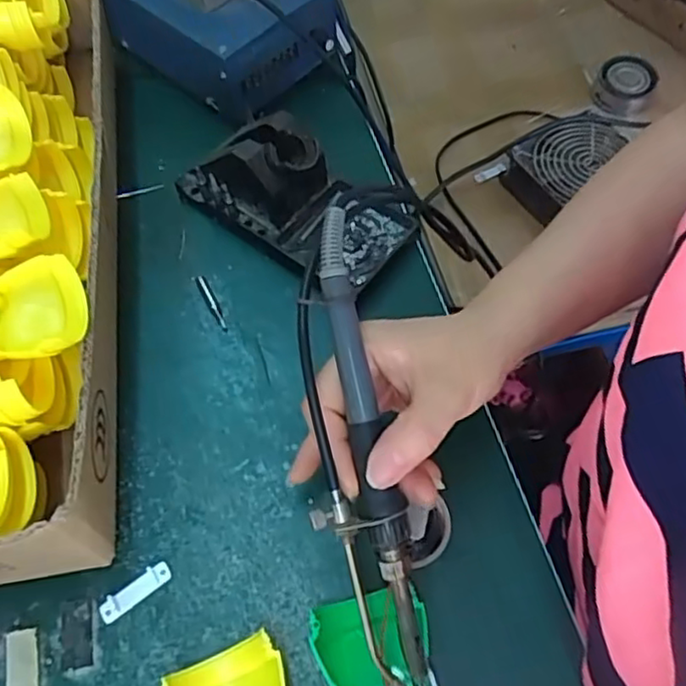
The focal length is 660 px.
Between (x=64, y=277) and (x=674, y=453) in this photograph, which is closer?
(x=674, y=453)

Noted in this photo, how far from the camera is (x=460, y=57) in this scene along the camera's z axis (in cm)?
85.0

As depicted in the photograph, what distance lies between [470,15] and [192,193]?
578 millimetres

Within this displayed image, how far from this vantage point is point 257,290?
0.429 metres

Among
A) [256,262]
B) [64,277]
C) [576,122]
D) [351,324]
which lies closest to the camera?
[351,324]

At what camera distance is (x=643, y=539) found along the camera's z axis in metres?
0.243

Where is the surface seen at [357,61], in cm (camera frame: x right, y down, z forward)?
(1.2, -24.1, 54.6)

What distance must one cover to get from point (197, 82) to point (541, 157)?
0.358 metres

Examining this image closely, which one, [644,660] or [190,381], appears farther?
[190,381]

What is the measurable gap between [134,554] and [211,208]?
0.224 m

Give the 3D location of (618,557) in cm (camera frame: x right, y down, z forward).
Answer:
(10.0, 7.7, 25.4)

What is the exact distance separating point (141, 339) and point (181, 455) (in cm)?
8.2

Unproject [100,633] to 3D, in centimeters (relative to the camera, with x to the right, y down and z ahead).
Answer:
(-12.0, 14.1, 34.2)

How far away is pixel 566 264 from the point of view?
0.348 m

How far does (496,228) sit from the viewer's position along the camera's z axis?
0.697 meters

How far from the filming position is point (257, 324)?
16.47 inches

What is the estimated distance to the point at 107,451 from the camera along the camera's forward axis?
1.126 feet

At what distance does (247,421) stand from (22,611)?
0.146 metres

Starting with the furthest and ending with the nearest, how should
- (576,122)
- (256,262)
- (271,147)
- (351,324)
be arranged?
(576,122) > (256,262) > (271,147) > (351,324)

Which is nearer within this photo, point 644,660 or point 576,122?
point 644,660

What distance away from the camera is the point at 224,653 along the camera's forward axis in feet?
1.087

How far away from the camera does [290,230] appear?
0.437 m

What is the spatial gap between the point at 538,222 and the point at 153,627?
53.8cm
